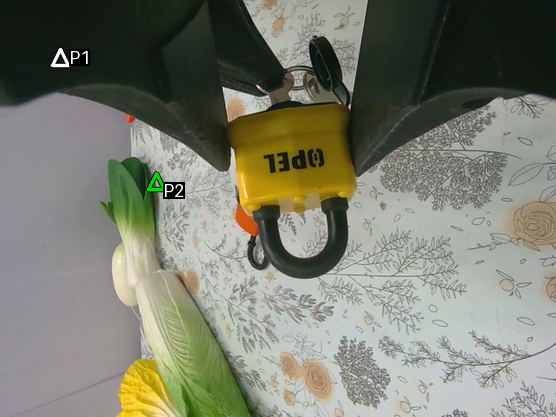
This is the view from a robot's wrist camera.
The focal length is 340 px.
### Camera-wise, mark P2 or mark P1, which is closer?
mark P1

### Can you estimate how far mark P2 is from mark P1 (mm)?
603 mm

